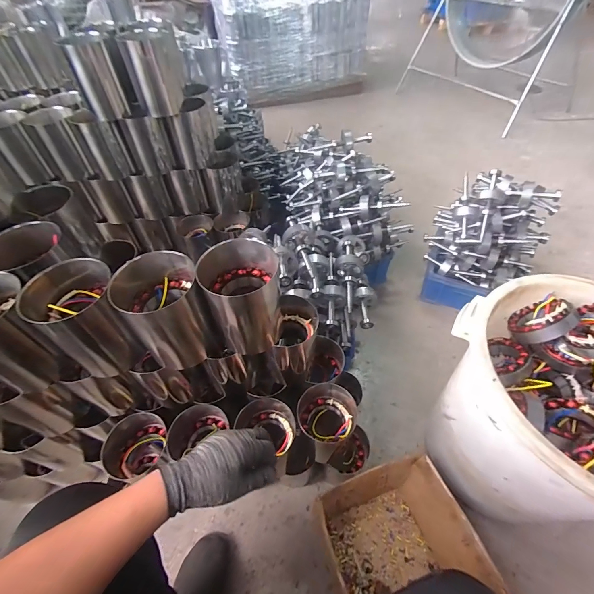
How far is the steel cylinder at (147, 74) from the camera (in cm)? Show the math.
Opposite edges: (139, 21), (173, 116)
Real span ≈ 26.4 cm
Apparent span = sqrt((173 - 139)^2 + (116 - 21)^2) = 101 px
Focal length ≈ 320 px
Depth = focal length * real span / apparent span = 320 * 26.4 / 101 = 83.6 cm
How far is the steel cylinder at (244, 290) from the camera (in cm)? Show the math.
Opposite edges: (239, 237), (240, 355)
Real span ≈ 20.2 cm
Apparent span = sqrt((240 - 239)^2 + (355 - 237)^2) = 118 px
Depth = focal length * real span / apparent span = 320 * 20.2 / 118 = 54.8 cm
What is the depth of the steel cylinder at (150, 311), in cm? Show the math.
Opposite edges: (163, 251), (164, 368)
Real span ≈ 19.4 cm
Apparent span = sqrt((164 - 163)^2 + (368 - 251)^2) = 117 px
Depth = focal length * real span / apparent span = 320 * 19.4 / 117 = 53.1 cm
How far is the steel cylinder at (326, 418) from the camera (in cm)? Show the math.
Opposite edges: (325, 383), (325, 464)
Real span ≈ 18.1 cm
Apparent span = 464 - 383 = 81 px
Depth = focal length * real span / apparent span = 320 * 18.1 / 81 = 71.5 cm
